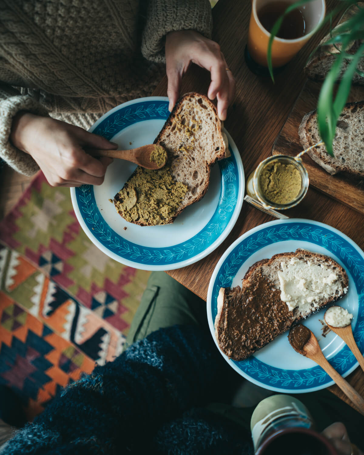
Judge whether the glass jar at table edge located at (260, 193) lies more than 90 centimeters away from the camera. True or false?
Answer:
false
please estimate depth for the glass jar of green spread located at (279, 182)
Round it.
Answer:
47 centimeters
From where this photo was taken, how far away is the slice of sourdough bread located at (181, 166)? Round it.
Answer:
53 centimeters
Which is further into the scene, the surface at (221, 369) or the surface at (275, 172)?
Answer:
the surface at (221, 369)
